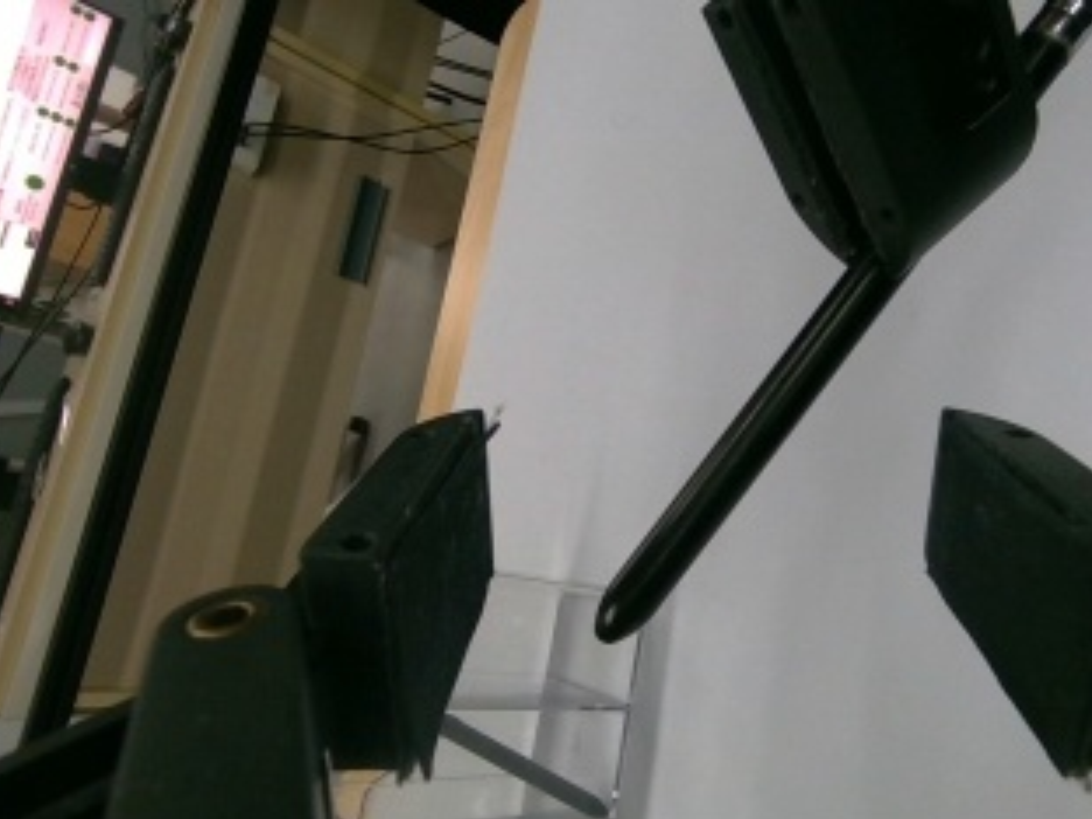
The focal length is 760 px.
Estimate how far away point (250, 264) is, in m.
1.355
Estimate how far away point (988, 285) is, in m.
0.223
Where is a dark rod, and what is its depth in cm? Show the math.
Pixel: (817, 355)
Edges: (603, 638), (880, 268)
Size in the image = √((880 - 603)² + (638 - 268)²) = 462 px
Actual size ≈ 6.4 cm
Depth = focal length × actual size / size in the image = 760 × 6.4 / 462 = 10.5 cm
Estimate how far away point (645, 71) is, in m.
0.396
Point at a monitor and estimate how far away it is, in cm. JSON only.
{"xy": [1, 61], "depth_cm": 142.1}
